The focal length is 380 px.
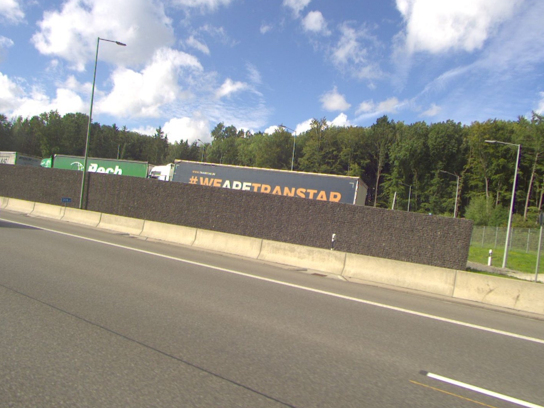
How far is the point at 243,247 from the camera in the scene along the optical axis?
1533cm

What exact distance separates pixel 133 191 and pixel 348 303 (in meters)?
20.7

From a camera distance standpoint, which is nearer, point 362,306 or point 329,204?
point 362,306

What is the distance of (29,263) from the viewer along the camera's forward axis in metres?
8.16

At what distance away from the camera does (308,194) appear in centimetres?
2330

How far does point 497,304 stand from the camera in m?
10.2

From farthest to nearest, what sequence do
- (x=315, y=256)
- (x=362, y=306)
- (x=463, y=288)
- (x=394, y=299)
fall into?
1. (x=315, y=256)
2. (x=463, y=288)
3. (x=394, y=299)
4. (x=362, y=306)

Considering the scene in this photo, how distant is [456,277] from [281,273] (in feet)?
17.2

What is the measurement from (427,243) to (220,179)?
14.2m

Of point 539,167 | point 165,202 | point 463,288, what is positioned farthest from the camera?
point 539,167

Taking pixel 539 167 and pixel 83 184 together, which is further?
pixel 539 167

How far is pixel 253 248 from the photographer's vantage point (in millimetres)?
15074

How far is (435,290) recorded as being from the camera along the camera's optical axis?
11095mm

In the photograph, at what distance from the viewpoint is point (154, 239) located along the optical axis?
17.8 m

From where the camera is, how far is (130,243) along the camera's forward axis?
1547cm

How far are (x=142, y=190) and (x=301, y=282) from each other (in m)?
17.8

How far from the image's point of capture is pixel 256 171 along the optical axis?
25127 millimetres

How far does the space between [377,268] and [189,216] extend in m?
14.1

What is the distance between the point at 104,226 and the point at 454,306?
56.9 feet

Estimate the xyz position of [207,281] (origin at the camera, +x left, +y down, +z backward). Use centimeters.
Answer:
(148, 171, -872)

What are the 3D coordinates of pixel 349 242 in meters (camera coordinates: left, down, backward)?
(-4.01, 1.93, -19.56)

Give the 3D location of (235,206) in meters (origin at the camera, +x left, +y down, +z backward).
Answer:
(2.09, 0.15, -22.24)
